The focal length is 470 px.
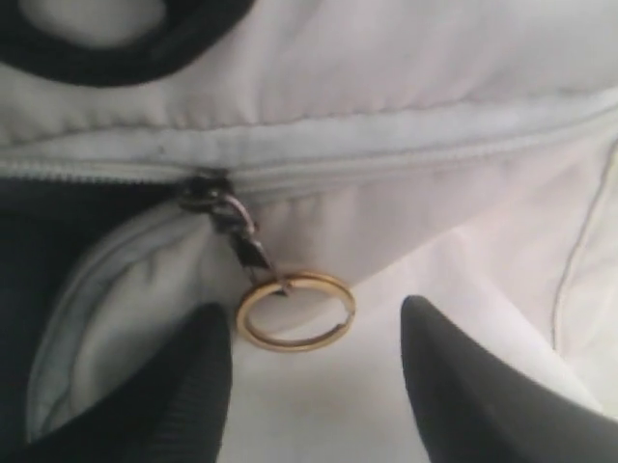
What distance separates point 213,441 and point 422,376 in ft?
0.15

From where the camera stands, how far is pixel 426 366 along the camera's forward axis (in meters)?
0.10

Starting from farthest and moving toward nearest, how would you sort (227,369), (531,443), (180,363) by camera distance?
(227,369) > (180,363) > (531,443)

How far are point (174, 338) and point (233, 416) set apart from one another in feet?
0.14

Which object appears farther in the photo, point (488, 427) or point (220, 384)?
point (220, 384)

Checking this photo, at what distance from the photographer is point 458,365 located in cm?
8.4

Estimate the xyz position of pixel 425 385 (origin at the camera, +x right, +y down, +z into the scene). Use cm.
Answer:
(2.5, 3.7, 10.1)

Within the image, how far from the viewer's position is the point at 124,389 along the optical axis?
0.08 m

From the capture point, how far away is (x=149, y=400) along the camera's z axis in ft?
0.25

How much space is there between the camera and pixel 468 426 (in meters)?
0.07

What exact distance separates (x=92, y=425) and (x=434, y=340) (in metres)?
0.06

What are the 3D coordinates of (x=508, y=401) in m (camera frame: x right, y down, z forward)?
(0.030, 0.028, 0.072)

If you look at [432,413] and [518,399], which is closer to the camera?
[518,399]

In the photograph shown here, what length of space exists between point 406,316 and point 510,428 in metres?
0.05

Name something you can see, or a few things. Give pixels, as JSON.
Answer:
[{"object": "zipper slider", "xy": [208, 187]}]

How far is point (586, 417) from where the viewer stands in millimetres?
67

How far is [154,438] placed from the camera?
69mm

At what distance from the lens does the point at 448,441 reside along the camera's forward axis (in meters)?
0.09
